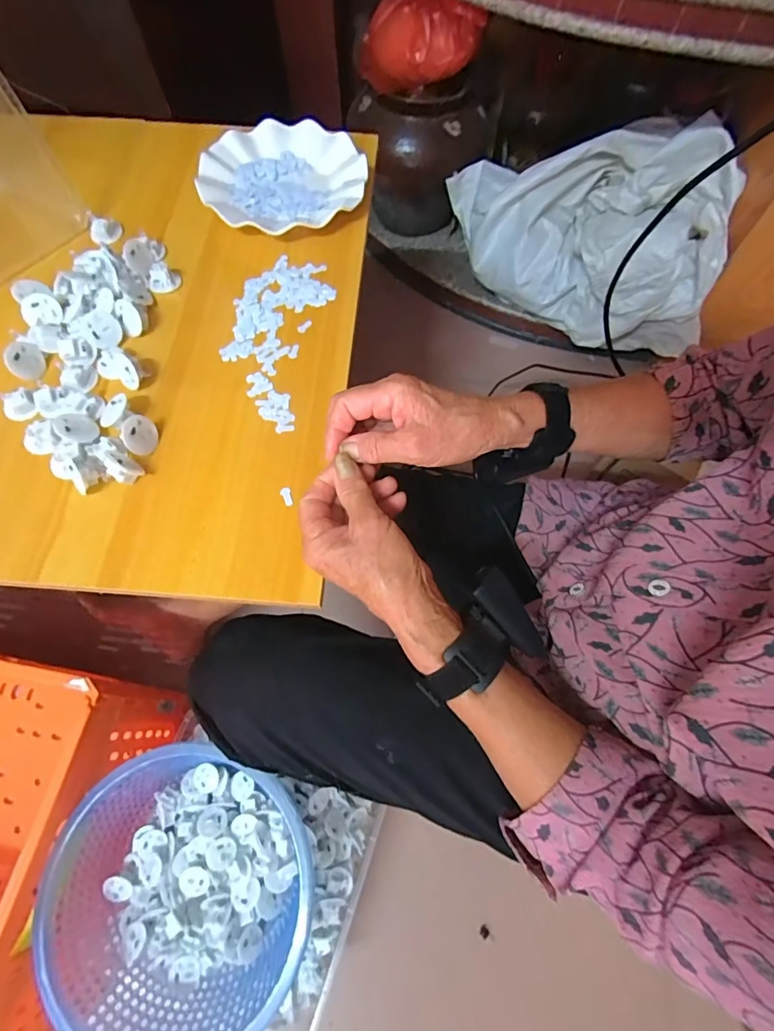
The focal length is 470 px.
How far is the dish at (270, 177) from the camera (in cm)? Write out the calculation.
Edges: (194, 180), (367, 179)
True size ≈ 19.7 cm
Size in pixels = √((367 - 194)² + (180 - 179)²) = 173 px
Distance from the camera = focal length × true size / size in pixels = 470 × 19.7 / 173 = 53.5 cm
